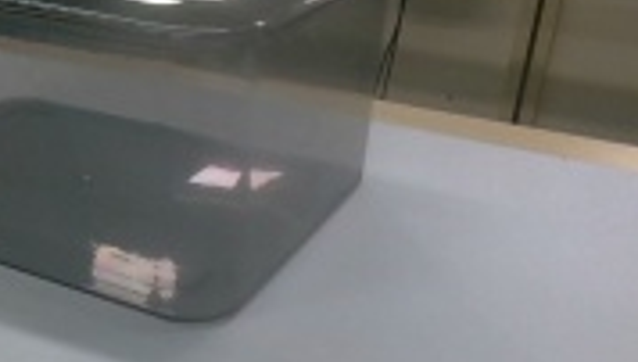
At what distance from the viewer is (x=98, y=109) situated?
23.7 cm

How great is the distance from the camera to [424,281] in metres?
0.30

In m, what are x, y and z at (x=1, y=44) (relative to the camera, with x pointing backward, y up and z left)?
(-0.242, 0.044, 0.102)

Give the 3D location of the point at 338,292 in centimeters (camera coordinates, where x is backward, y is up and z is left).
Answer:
(-28.9, -4.1, -0.7)

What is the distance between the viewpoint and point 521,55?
1527 millimetres

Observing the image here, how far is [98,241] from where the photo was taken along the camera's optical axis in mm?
258

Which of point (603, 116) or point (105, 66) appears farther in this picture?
point (603, 116)

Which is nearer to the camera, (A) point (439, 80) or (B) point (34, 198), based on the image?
(B) point (34, 198)

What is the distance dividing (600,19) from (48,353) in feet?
4.60

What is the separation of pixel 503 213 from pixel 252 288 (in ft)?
0.45

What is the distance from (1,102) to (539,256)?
215 millimetres

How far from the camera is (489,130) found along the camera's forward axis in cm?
53.2

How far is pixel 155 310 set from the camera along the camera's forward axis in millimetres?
260

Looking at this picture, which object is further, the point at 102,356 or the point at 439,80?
the point at 439,80

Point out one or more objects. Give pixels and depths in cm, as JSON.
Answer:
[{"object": "box", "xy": [77, 102], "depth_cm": 23.9}]

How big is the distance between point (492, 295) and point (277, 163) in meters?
0.10

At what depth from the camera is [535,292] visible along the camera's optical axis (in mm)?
302

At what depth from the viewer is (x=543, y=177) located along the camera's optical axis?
402 millimetres
